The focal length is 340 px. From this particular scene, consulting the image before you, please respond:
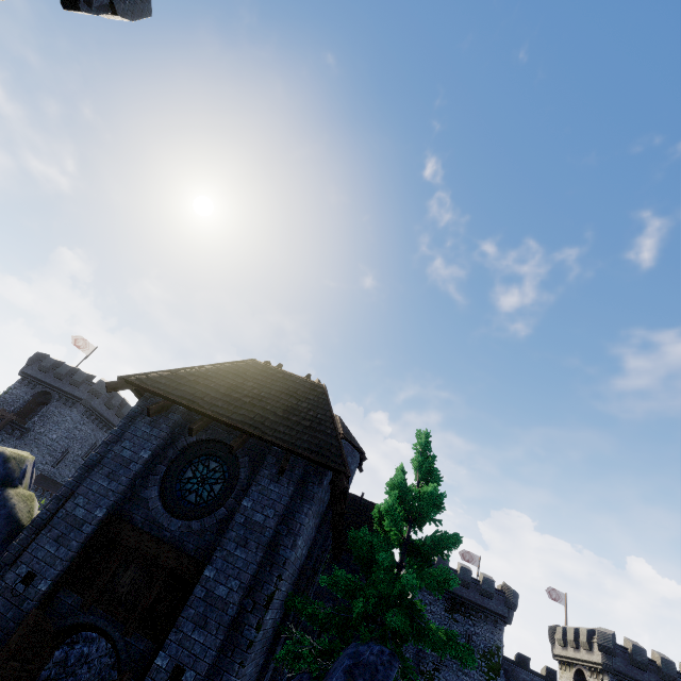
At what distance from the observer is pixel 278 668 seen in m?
11.5

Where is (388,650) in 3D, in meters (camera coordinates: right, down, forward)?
(1.02, 6.51, 7.15)

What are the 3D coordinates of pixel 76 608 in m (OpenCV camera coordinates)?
(-5.55, 5.61, 7.14)

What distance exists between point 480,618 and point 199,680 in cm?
4202

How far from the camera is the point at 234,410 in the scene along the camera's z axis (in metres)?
9.66

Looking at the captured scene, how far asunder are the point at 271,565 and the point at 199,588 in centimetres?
150

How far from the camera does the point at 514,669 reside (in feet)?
118

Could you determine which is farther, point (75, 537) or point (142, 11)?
point (142, 11)

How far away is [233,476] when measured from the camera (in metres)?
8.91

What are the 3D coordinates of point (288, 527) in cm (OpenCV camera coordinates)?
(-121, 440, 802)

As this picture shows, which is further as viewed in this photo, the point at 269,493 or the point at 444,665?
the point at 444,665

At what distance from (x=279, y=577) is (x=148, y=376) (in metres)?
6.69

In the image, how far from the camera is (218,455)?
9273 mm

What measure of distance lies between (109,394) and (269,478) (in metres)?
42.1

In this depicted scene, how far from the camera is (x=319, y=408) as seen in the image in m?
10.8

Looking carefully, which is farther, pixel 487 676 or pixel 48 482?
pixel 48 482

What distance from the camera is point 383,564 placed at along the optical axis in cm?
871

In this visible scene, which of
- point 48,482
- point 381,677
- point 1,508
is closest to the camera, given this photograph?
point 381,677

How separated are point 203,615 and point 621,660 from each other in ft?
161

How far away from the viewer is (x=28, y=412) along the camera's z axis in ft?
128

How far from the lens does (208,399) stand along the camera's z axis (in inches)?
387

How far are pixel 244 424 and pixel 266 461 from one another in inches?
46.9

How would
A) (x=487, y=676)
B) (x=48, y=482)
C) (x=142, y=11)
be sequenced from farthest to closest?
1. (x=48, y=482)
2. (x=487, y=676)
3. (x=142, y=11)
